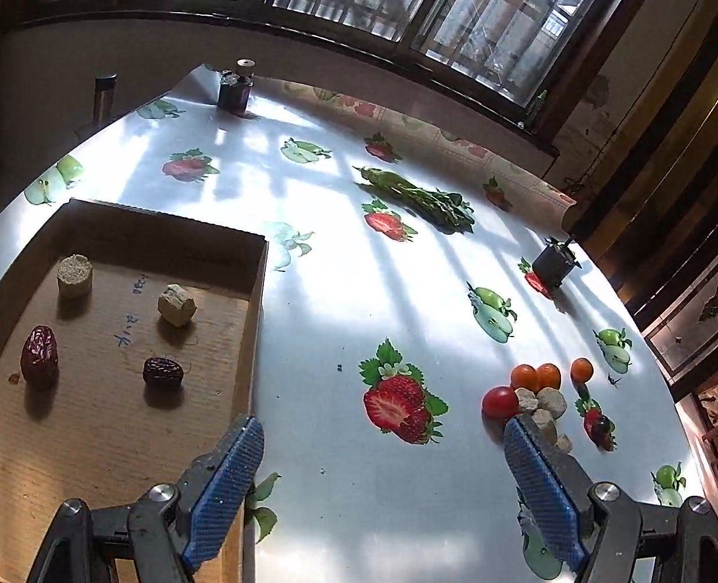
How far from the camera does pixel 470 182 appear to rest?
27.86 inches

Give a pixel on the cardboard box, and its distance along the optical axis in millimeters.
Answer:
[256, 301], 252 millimeters

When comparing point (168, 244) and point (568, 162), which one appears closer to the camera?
point (168, 244)

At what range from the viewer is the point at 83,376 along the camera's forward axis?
0.592 ft

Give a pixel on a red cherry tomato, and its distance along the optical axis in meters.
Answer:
(500, 403), 0.278 meters

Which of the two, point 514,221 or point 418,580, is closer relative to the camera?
point 418,580

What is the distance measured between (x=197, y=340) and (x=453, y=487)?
0.216 meters

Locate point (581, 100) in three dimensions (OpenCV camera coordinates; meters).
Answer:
(0.903, -0.831, 1.129)

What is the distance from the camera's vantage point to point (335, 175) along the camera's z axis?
19.82 inches

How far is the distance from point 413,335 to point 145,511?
0.936 feet

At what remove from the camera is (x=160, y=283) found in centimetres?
25.7

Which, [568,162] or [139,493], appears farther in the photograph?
[568,162]

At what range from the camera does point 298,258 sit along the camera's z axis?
345 mm

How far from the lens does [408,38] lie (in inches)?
43.91

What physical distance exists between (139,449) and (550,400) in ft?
1.110

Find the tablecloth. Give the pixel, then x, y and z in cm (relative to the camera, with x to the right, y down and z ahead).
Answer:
(363, 278), at (0.5, -1.3, 36.0)

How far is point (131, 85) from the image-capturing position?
1030 mm

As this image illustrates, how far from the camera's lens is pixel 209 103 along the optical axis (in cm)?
55.7

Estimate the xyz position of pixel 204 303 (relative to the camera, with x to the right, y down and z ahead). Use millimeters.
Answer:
(-122, 7, 264)

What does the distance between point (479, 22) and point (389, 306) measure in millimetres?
1350
